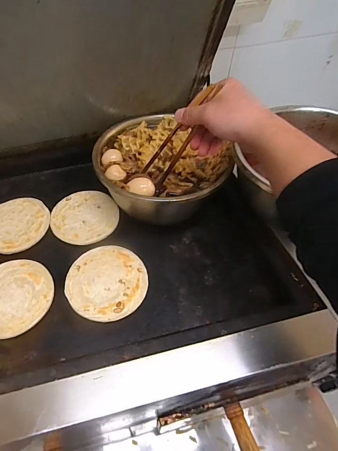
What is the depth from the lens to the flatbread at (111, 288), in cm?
50.0
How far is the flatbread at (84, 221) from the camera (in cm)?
59.4
